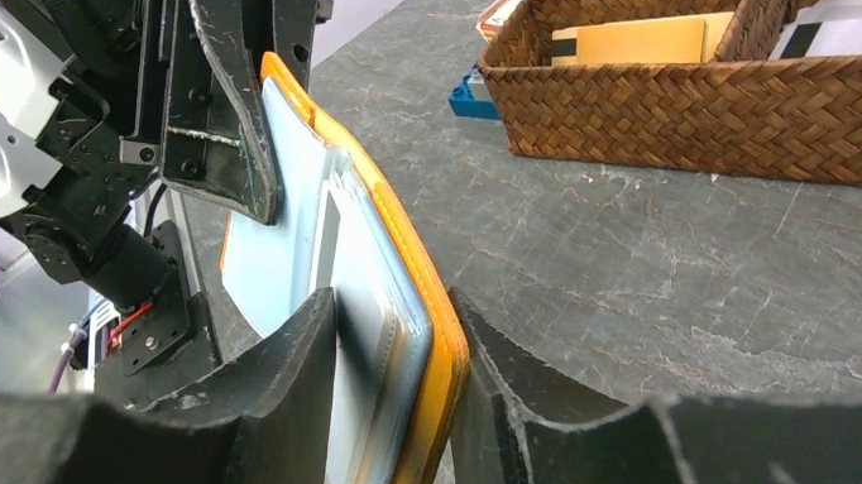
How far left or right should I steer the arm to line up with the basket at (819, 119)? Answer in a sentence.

The left-right offset of the basket at (819, 119) with respect to the end effector is 20.4 centimetres to the right.

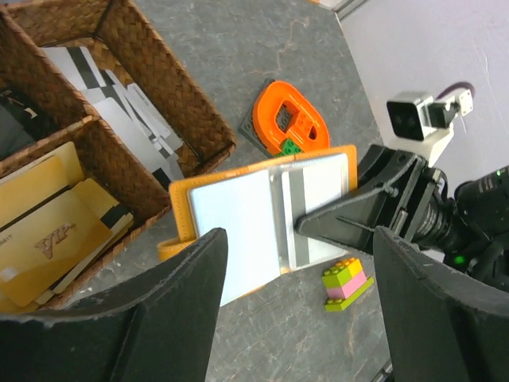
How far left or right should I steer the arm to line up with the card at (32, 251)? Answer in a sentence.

The left-right offset of the card at (32, 251) with respect to the end effector is 21.3 centimetres to the left.

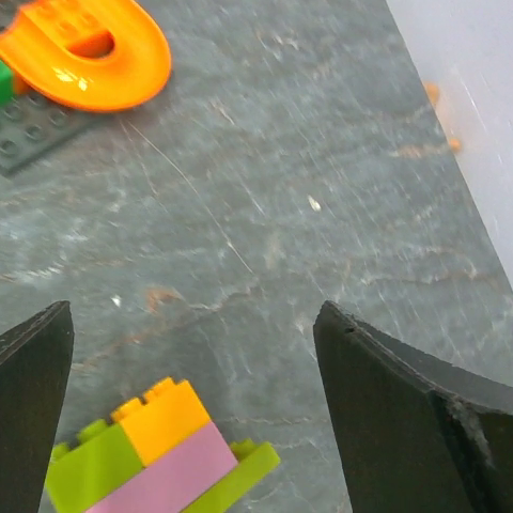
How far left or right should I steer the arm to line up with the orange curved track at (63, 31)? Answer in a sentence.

The left-right offset of the orange curved track at (63, 31) with respect to the end effector is 7.0 centimetres to the left.

